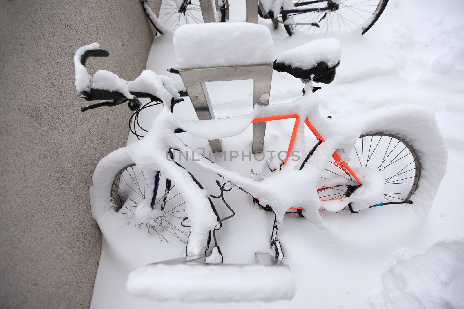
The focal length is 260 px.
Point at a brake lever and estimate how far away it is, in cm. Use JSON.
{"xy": [103, 104], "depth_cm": 91.3}
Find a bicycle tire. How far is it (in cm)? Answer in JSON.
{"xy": [385, 158], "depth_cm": 149.6}
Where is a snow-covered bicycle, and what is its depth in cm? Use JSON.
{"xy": [293, 186], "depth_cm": 108.5}
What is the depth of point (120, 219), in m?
1.365
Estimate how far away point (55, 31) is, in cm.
113.3
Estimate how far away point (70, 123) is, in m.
1.183
